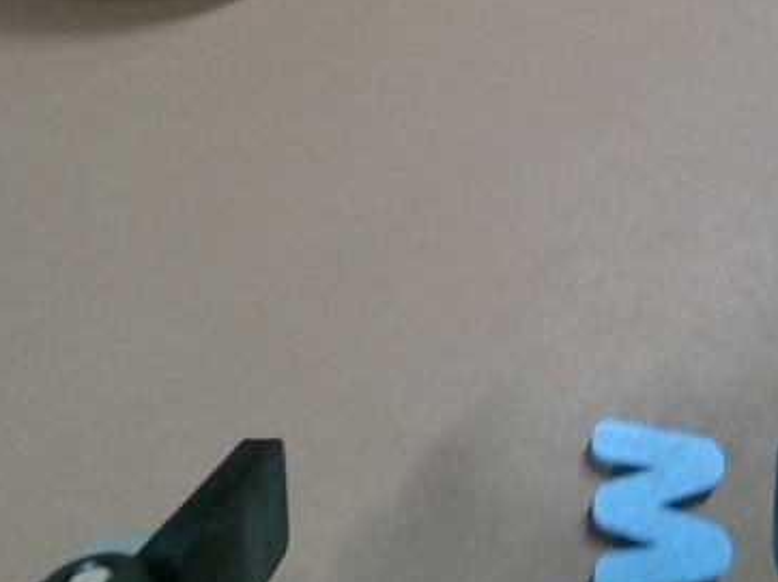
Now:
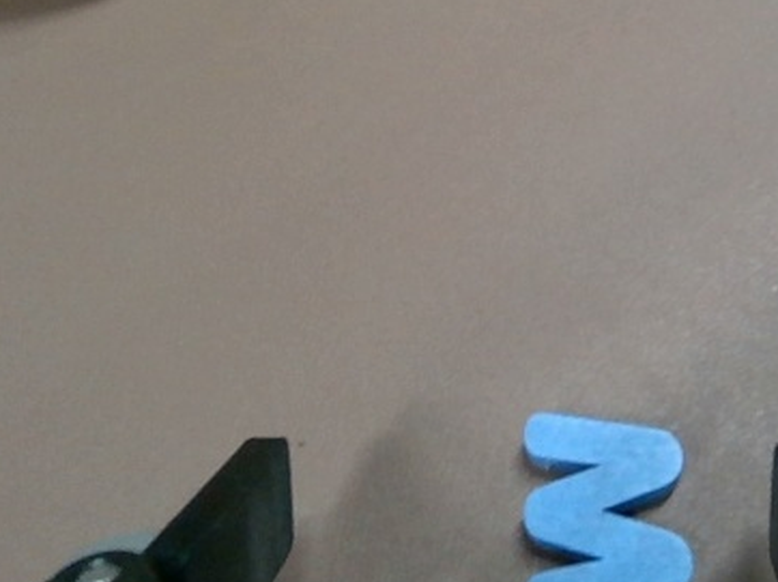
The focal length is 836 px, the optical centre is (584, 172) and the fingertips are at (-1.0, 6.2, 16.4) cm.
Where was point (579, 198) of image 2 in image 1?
[630, 229]
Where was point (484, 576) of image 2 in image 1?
[556, 558]
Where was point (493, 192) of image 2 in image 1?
[553, 219]
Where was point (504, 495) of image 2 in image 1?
[571, 490]
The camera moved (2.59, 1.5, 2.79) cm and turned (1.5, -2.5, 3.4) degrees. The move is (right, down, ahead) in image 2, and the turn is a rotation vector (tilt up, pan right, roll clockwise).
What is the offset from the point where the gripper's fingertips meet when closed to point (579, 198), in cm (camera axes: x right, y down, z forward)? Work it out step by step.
In image 1: (630, 229)
Lens distortion: small
Corrected for the turn = (630, 229) rotated by (-1.5, 2.5, -3.4) degrees = (671, 247)
Parallax in x = 671 - 579 = 92 px
Pixels from centre = 671 - 584 = 87 px
Depth = (focal length * move right - pixels from centre * move ahead) / parallax = (836 * 2.59 - 87 * 2.79) / 92 = (2165.24 - 242.73) / 92 = 1922.51 / 92 = 20.9 cm
Right of the camera = (x - centre x) * depth / focal length = (579 - 584) * 20.9 / 836 = -0.1 cm
Down from the camera = (y - centre y) * depth / focal length = (198 - 172) * 20.9 / 836 = 0.7 cm
Offset = (right, down, depth) - fingertips = (-0.1, 0.7, 20.9) - (-1.0, 6.2, 16.4) = (0.9, -5.5, 4.5) cm
Would closing now pinch that exact spot? no
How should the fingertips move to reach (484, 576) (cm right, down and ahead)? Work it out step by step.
In image 1: (556, 558)
Lens distortion: small
Corrected for the turn = (556, 558) rotated by (-1.5, 2.5, -3.4) degrees = (616, 585)
Parallax in x = 616 - 484 = 132 px
Pixels from centre = 616 - 584 = 32 px
Depth = (focal length * move right - pixels from centre * move ahead) / parallax = (836 * 2.59 - 32 * 2.79) / 132 = (2165.24 - 89.28) / 132 = 2075.96 / 132 = 15.7 cm
Right of the camera = (x - centre x) * depth / focal length = (484 - 584) * 15.7 / 836 = -1.9 cm
Down from the camera = (y - centre y) * depth / focal length = (576 - 172) * 15.7 / 836 = 7.6 cm
Offset = (right, down, depth) - fingertips = (-1.9, 7.6, 15.7) - (-1.0, 6.2, 16.4) = (-0.9, 1.4, -0.7) cm
Would closing now pinch that exact spot? maybe
